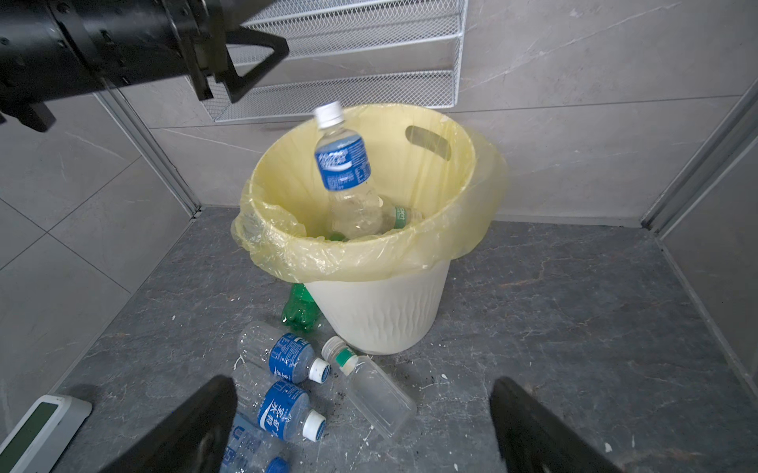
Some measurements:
Across the image, toward the green bottle near (x=301, y=312), which way does the yellow bag near (x=438, y=170) need to go? Left or right?
A: left
B: right
A: left
To put the blue-labelled bottle near (x=277, y=350) where the yellow bag near (x=438, y=170) is, should it go right or left in the photo?
A: right
B: left
A: right
Would the green label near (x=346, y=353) be close enough for the gripper fingertips to reach if they can move at most 53cm in a straight line?
A: Yes
B: No
A: Yes
When the green bottle near (x=301, y=312) is moved to the yellow bag near (x=438, y=170), is the motion up or down in the image?
A: down
B: up
B: up
